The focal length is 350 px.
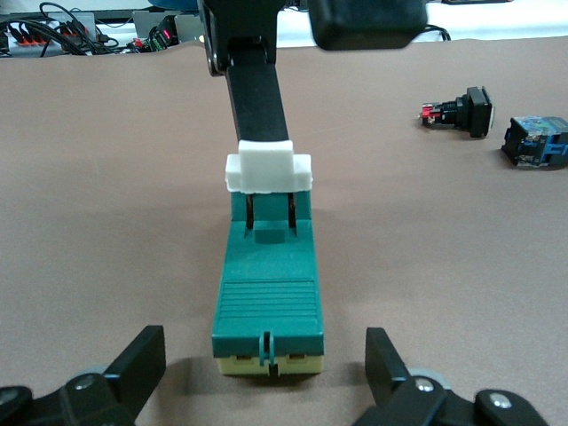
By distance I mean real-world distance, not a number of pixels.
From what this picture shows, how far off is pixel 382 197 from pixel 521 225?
9.0cm

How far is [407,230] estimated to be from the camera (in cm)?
22.0

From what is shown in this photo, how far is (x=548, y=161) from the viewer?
0.28 m

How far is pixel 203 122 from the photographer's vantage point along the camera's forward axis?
371 millimetres

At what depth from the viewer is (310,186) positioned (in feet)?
0.58

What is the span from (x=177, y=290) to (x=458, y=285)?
15.1 centimetres

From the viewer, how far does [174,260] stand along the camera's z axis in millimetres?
203

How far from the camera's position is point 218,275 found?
0.19 meters

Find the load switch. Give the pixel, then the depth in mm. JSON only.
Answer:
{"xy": [265, 297], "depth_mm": 142}

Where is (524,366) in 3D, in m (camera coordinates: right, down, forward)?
(0.103, 0.065, 0.147)

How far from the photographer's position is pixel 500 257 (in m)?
0.20

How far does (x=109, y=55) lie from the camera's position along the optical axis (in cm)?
63.2

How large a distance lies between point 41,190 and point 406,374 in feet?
0.95

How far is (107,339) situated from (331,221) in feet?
0.47

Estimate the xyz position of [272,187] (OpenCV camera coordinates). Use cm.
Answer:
(-0.7, -1.4, 17.1)

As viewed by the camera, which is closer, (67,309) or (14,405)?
(14,405)

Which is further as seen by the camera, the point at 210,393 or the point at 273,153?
the point at 273,153

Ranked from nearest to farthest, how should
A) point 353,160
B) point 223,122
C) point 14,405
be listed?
point 14,405, point 353,160, point 223,122
